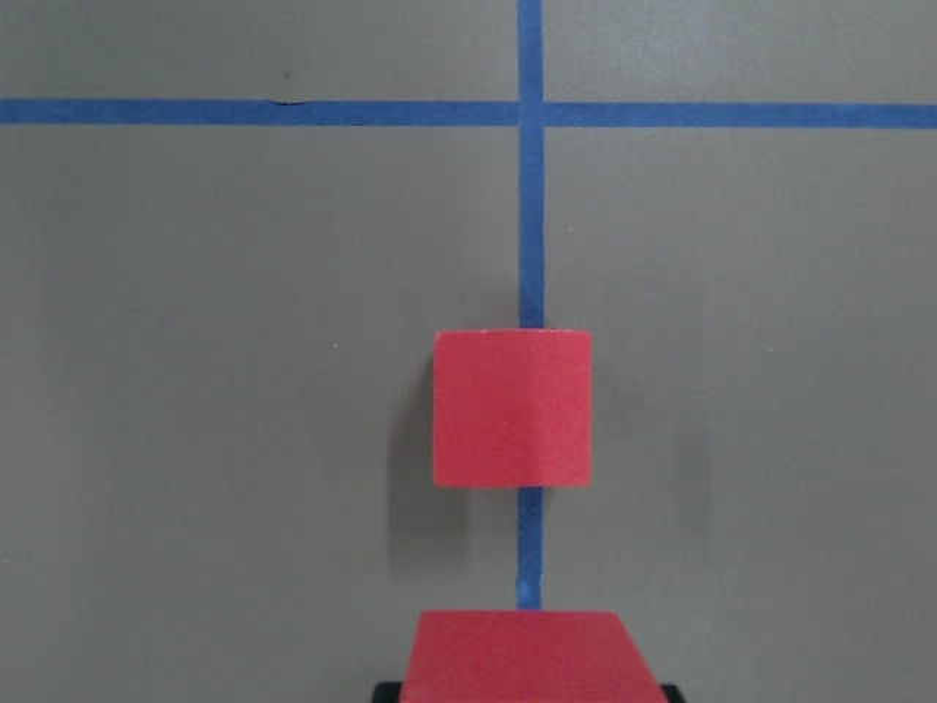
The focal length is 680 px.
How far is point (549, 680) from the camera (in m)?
0.136
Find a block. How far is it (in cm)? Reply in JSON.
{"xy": [513, 388], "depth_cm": 21.4}
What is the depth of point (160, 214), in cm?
26.4
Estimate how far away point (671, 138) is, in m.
0.269
